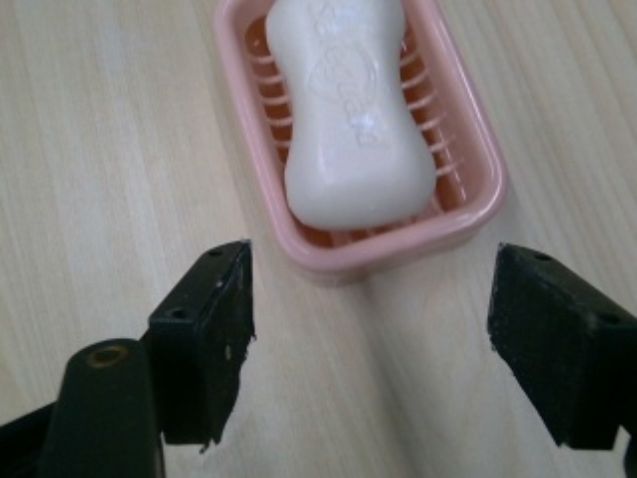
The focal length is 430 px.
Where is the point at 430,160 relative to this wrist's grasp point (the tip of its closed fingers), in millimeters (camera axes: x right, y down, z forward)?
(26, -33, 31)

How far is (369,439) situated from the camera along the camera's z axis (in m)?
0.166

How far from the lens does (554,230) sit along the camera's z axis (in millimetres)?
176

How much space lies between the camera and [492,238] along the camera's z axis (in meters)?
0.177

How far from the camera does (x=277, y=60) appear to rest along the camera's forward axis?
0.513ft

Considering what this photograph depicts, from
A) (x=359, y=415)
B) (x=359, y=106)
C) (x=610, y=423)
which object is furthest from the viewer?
(x=359, y=415)

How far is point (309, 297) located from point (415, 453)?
0.235ft

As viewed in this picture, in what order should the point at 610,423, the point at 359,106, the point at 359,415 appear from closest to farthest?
the point at 610,423, the point at 359,106, the point at 359,415

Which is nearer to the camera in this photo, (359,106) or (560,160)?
(359,106)

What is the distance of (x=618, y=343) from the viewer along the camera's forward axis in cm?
6.5

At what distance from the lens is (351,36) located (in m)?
0.143

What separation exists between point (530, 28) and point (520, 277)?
0.159m

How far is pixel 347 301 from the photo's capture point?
0.176 m

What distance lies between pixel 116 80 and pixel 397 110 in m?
0.139

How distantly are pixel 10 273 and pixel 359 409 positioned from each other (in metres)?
0.157

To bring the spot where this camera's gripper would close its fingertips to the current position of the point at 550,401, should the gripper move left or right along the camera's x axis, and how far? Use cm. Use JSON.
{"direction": "right", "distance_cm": 3.0}

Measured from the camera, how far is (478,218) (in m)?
0.146

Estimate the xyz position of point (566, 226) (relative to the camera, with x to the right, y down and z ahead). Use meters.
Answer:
(0.103, -0.005, 0.176)

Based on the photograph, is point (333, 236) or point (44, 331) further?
point (44, 331)

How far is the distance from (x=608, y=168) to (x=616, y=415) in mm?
146

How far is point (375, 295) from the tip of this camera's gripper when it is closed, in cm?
6.7

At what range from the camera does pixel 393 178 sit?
0.137 meters

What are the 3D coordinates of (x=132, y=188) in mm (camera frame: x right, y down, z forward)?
(-81, -22, 191)

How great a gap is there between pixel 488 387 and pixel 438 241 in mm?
64

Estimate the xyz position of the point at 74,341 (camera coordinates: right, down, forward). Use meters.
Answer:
(-0.100, 0.042, 0.180)

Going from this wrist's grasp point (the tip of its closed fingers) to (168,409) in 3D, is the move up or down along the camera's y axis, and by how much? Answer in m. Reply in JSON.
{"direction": "down", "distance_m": 0.022}
